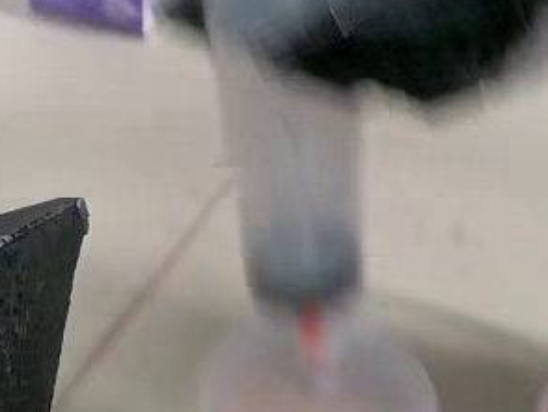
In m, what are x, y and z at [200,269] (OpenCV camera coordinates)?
(-0.039, 0.034, 0.396)

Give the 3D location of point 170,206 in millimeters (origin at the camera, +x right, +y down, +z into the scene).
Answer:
(-61, 0, 438)

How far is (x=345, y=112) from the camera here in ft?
0.627

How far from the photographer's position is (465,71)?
7.03 inches

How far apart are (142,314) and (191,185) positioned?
0.114m

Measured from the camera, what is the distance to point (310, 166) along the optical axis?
0.645 feet

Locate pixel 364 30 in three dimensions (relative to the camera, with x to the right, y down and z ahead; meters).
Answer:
(0.020, -0.040, 0.165)

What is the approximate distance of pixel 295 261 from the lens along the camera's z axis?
0.709 ft

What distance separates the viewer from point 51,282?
0.089 metres

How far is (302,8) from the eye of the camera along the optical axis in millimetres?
167

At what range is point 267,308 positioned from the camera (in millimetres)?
233

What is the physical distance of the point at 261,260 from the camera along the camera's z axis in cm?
22.1

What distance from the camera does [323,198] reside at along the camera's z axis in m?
0.206
